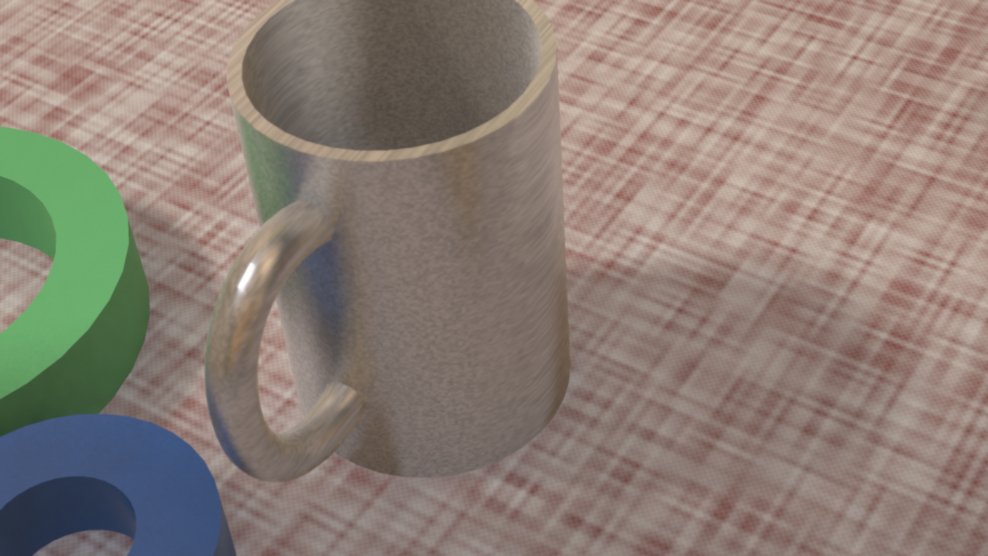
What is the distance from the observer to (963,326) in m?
0.376

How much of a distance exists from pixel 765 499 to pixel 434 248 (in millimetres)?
97

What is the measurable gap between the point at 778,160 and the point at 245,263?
0.184 metres

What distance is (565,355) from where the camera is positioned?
36.2 centimetres

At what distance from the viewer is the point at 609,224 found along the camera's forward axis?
0.409 metres

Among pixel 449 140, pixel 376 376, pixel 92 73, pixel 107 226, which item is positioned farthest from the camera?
pixel 92 73

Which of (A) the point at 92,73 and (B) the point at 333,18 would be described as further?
(A) the point at 92,73

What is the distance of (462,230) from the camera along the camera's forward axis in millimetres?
304

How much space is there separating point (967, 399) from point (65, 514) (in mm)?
204

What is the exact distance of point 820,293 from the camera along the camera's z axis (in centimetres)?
38.7

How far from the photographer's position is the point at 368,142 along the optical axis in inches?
14.29

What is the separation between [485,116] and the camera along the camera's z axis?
35.4cm

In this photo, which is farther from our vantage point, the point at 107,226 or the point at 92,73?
the point at 92,73

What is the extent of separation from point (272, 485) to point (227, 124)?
0.134m

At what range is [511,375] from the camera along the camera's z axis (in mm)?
339

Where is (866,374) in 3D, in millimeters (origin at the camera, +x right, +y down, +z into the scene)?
(87, 22, 367)

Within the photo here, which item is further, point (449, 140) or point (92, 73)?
point (92, 73)

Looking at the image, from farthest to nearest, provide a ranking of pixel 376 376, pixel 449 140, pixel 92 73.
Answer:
pixel 92 73 → pixel 376 376 → pixel 449 140

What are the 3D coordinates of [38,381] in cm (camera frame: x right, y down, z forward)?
(-10.2, 2.3, 35.1)

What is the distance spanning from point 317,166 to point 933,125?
20.6cm

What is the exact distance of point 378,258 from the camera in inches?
12.04

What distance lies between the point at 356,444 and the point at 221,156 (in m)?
0.122

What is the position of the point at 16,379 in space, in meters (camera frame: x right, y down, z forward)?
(-0.106, 0.023, 0.349)
